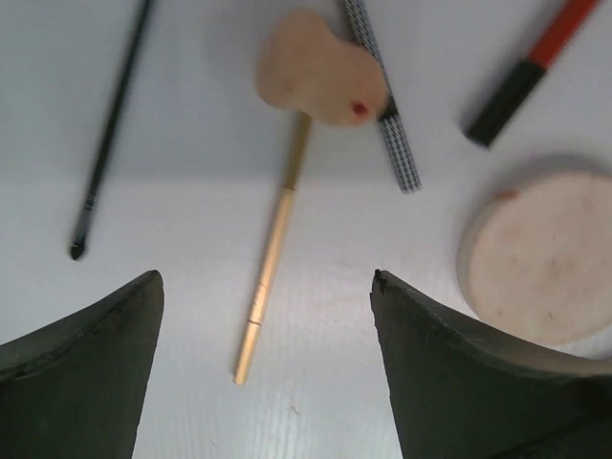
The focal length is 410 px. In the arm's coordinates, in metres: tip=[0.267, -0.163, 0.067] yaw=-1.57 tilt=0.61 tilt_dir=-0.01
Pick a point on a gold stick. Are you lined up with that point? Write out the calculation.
Gold stick: at (273, 249)
Where the gripper would land if it went straight down: (267, 234)
Error right in the picture ≈ 0.003 m
Error up in the picture ≈ -0.007 m
Picture right, in the arm's axes = (cos(yaw), sin(yaw)) = (cos(-1.57), sin(-1.57)) = (0.001, -1.000)
Picture up, in the arm's axes = (-sin(yaw), cos(yaw)) = (1.000, 0.001)
Move = error right × picture right + error up × picture up = 0.003 × (0.001, -1.000) + (-0.007) × (1.000, 0.001) = (-0.007, -0.003) m
Goal = tip + move = (0.267, -0.163) + (-0.007, -0.003) = (0.260, -0.166) m
Distance to move = √((-0.007)² + (-0.003)²) = 0.008 m
Lined up (within 0.02 m)? 0.008 < 0.02, so yes
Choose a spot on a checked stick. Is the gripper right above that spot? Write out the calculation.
Checked stick: at (380, 104)
Where the gripper would land if it went straight down: (267, 234)
Error right in the picture ≈ 0.046 m
Error up in the picture ≈ 0.062 m
Picture right, in the arm's axes = (cos(yaw), sin(yaw)) = (cos(-1.57), sin(-1.57)) = (0.001, -1.000)
Picture up, in the arm's axes = (-sin(yaw), cos(yaw)) = (1.000, 0.001)
Move = error right × picture right + error up × picture up = 0.046 × (0.001, -1.000) + 0.062 × (1.000, 0.001) = (0.062, -0.046) m
Goal = tip + move = (0.267, -0.163) + (0.062, -0.046) = (0.329, -0.209) m
Distance to move = √(0.062² + (-0.046)²) = 0.077 m
Lined up (within 0.02 m)? 0.077 ≥ 0.02, so no
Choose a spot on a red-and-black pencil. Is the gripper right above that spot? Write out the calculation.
Red-and-black pencil: at (533, 67)
Where the gripper would land if it went straight down: (267, 234)
Error right in the picture ≈ 0.114 m
Error up in the picture ≈ 0.077 m
Picture right, in the arm's axes = (cos(yaw), sin(yaw)) = (cos(-1.57), sin(-1.57)) = (0.001, -1.000)
Picture up, in the arm's axes = (-sin(yaw), cos(yaw)) = (1.000, 0.001)
Move = error right × picture right + error up × picture up = 0.114 × (0.001, -1.000) + 0.077 × (1.000, 0.001) = (0.077, -0.114) m
Goal = tip + move = (0.267, -0.163) + (0.077, -0.114) = (0.344, -0.277) m
Distance to move = √(0.077² + (-0.114)²) = 0.138 m
Lined up (within 0.02 m)? 0.138 ≥ 0.02, so no
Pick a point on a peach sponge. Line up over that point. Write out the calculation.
Peach sponge: at (321, 70)
Where the gripper would land if it went straight down: (267, 234)
Error right in the picture ≈ 0.022 m
Error up in the picture ≈ 0.074 m
Picture right, in the arm's axes = (cos(yaw), sin(yaw)) = (cos(-1.57), sin(-1.57)) = (0.001, -1.000)
Picture up, in the arm's axes = (-sin(yaw), cos(yaw)) = (1.000, 0.001)
Move = error right × picture right + error up × picture up = 0.022 × (0.001, -1.000) + 0.074 × (1.000, 0.001) = (0.074, -0.022) m
Goal = tip + move = (0.267, -0.163) + (0.074, -0.022) = (0.341, -0.185) m
Distance to move = √(0.074² + (-0.022)²) = 0.077 m
Lined up to begin with (within 0.02 m)? 0.077 ≥ 0.02, so no
